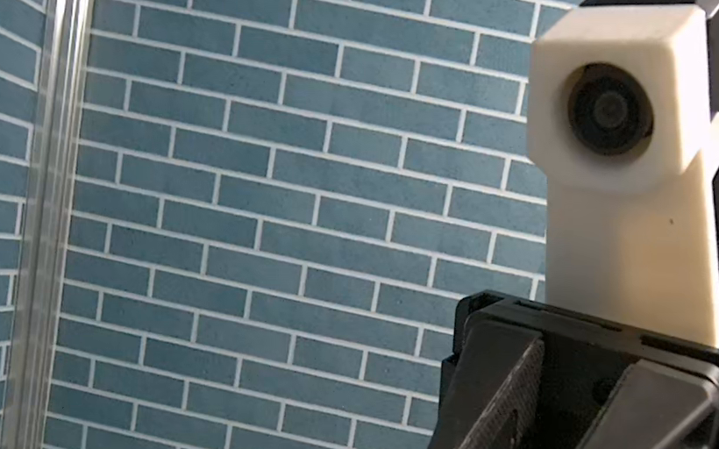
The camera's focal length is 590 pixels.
The image puts the spot at (166, 307) at a depth of 31 inches.
The spot at (36, 139) is at a depth of 32 inches.
The camera sees the spot at (636, 14) at a depth of 5 inches.
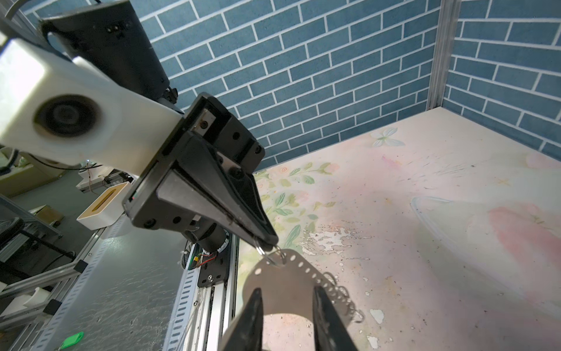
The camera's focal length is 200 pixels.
The image puts the spot at (123, 277) at a depth of 21 inches.
The spot at (468, 237) is at a depth of 14 inches.
The camera sees the spot at (259, 75) at a depth of 23 inches.
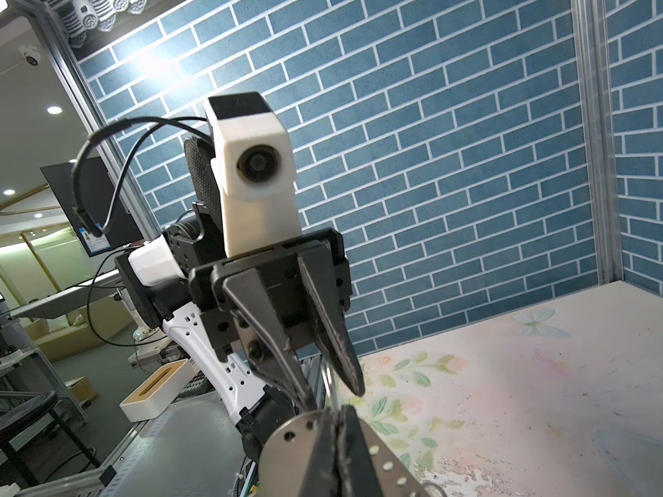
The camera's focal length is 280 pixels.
The image puts the spot at (528, 394) at a depth of 18 inches.
The spot at (117, 46) is at a depth of 25 inches.
The camera sees the spot at (228, 54) at a depth of 24 inches.
